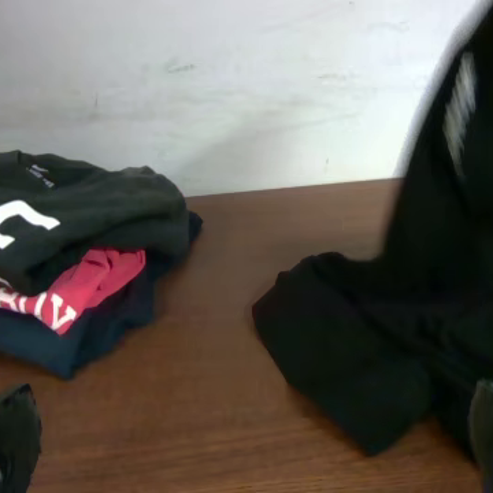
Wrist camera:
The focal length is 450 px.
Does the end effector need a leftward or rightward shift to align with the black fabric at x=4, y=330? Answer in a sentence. With respect to the fingers, the black fabric at x=4, y=330 is located on the left.
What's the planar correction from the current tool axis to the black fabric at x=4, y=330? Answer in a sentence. In the tool frame, pointing the fingers straight at the black fabric at x=4, y=330 calls for a shift of 190 millimetres to the left and 130 millimetres down.
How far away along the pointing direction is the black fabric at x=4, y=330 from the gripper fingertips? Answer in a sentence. Moving straight along its axis, the tool tip reaches the level of the black fabric at x=4, y=330 after 199 millimetres.
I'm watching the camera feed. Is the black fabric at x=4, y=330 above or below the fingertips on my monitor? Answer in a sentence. The black fabric at x=4, y=330 appears above the fingertips in the photo.
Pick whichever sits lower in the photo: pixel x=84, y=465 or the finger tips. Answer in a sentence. In the photo, pixel x=84, y=465 appears lower than the finger tips.
